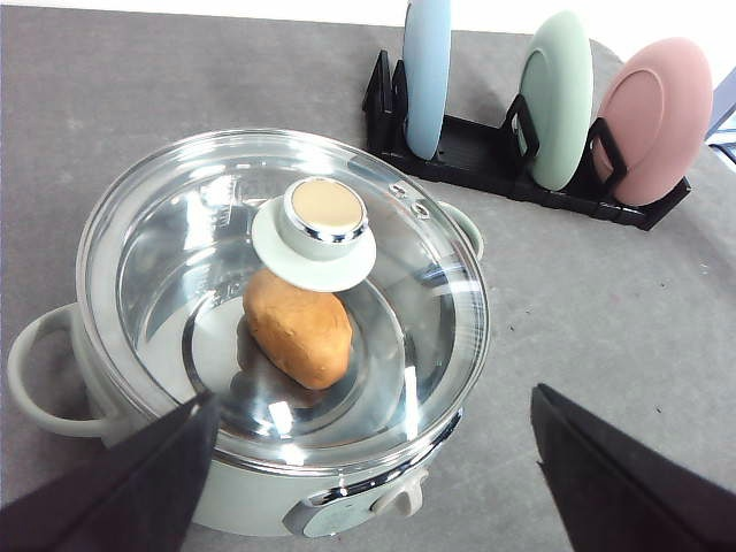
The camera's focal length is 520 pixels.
Depth comparison of the green plate at x=558, y=98 and the orange-brown potato at x=298, y=329: the farther is the green plate.
The distance from the camera to the pink plate at x=657, y=114 is 23.5 inches.
Comparing the surface at x=159, y=455 and the surface at x=631, y=186, the more distant object is the surface at x=631, y=186.
The nearer to the camera, of the surface at x=631, y=208 and the surface at x=158, y=373, is the surface at x=158, y=373.
From the viewpoint of this photo, the surface at x=570, y=506 is 4.2 inches away.
The range from the camera to the surface at x=648, y=185 is 24.9 inches.
From the pink plate at x=657, y=114 to the green plate at x=558, y=98 it is 5.0 inches.
